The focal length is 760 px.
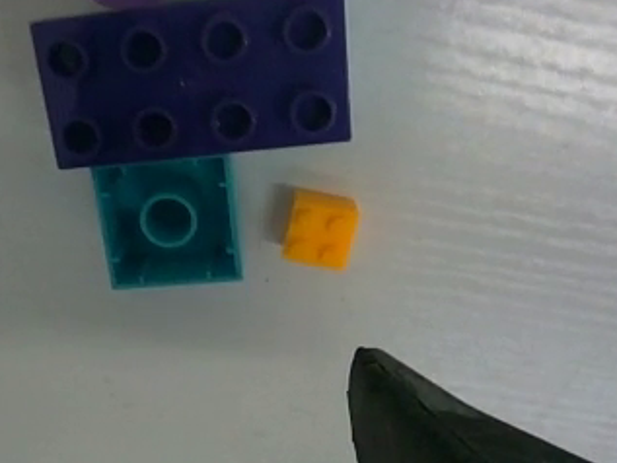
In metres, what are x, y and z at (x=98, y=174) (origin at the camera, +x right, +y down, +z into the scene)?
(-0.049, -0.013, 0.173)

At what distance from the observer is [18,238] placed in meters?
0.202

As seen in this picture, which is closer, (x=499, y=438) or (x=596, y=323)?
(x=499, y=438)

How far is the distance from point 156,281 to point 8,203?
0.050 metres

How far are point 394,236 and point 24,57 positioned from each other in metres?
0.105

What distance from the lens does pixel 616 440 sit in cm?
22.6

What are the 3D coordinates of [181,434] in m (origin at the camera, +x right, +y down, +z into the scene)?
(-0.038, 0.061, 0.224)

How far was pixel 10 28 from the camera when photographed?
0.183 meters

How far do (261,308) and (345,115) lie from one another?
67 millimetres

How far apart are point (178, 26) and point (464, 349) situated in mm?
117

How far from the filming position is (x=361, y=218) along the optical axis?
20.2 cm

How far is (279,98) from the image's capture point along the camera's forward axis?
16.4 centimetres

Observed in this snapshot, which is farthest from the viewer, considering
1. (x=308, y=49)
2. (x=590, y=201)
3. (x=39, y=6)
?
(x=590, y=201)

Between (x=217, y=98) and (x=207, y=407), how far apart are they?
0.327 ft

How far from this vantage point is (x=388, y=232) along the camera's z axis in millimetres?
204

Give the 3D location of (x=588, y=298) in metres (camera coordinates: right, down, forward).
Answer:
(0.072, 0.018, 0.211)

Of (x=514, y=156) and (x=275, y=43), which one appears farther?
(x=514, y=156)

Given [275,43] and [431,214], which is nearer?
[275,43]

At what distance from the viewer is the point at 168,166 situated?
6.94 inches

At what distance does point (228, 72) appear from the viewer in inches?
6.32

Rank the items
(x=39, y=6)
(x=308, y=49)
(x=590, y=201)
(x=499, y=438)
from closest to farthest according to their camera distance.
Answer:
1. (x=499, y=438)
2. (x=308, y=49)
3. (x=39, y=6)
4. (x=590, y=201)

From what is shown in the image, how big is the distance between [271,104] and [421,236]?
0.203 ft

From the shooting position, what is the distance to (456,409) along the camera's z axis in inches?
4.32
